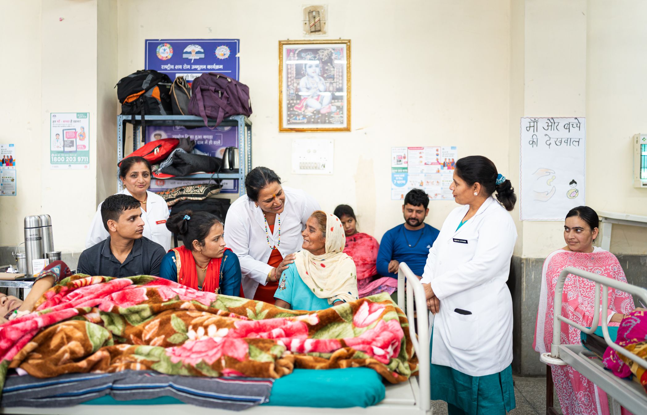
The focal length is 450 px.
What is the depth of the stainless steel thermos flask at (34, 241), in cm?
301.0
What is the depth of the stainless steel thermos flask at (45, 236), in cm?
306.8
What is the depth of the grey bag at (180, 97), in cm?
380.9
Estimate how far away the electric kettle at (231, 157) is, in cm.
398.4
